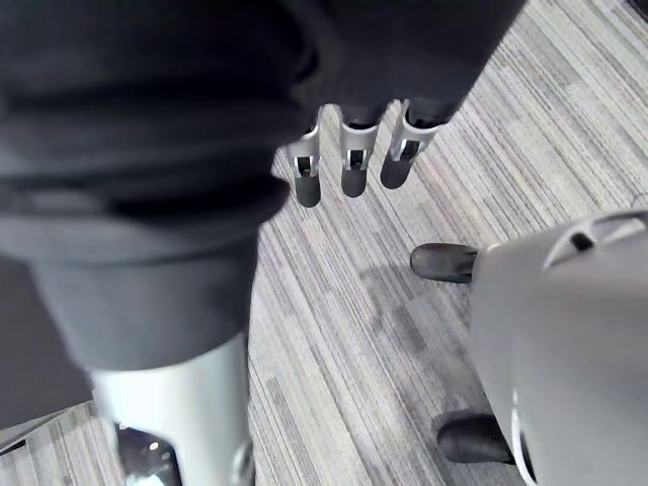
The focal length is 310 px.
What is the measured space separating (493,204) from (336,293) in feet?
1.156

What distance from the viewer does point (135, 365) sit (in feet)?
0.245

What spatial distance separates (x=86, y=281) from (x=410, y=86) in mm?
82

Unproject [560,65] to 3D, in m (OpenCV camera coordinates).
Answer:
(0.485, -0.373, 0.596)

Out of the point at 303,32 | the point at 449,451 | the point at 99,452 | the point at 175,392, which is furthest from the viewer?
the point at 99,452

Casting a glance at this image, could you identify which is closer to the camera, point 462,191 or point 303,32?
point 303,32

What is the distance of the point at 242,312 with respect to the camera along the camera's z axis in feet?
0.271

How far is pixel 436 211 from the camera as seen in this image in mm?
616

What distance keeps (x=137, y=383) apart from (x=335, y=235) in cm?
61.1

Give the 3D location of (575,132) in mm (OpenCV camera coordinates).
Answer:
(489, -229, 569)

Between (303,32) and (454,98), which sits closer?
(303,32)

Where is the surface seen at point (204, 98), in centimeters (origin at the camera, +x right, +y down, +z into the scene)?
(-1.4, -2.1, 4.1)

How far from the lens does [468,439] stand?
536mm

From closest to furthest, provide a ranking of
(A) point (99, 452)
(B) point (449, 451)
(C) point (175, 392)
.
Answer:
(C) point (175, 392) → (B) point (449, 451) → (A) point (99, 452)

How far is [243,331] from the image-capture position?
0.088m

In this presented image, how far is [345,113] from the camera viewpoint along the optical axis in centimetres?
12.1

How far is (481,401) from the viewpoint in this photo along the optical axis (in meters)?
0.549

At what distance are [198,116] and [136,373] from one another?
6.5 centimetres

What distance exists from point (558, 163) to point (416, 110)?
0.630 m

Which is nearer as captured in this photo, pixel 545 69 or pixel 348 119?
pixel 348 119

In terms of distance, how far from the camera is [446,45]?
0.056m

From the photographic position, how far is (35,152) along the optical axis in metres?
0.053

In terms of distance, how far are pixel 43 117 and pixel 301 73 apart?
0.044 metres
